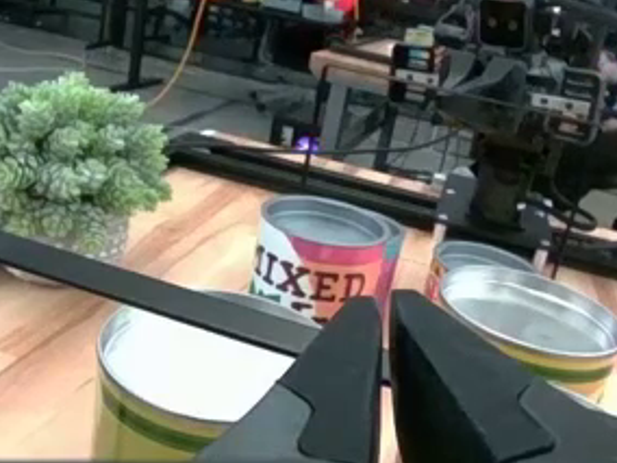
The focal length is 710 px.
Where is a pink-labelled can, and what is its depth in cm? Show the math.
Location: (320, 251)
Opposite edges: (257, 251), (384, 270)
Apparent size = sqrt((384 - 257)**2 + (270 - 251)**2) = 128 px
True size ~ 4.9 cm
Depth = focal length * true size / apparent size = 710 * 4.9 / 128 = 27.2 cm
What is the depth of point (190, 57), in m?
4.64
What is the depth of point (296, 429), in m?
0.06
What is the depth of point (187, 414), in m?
0.16
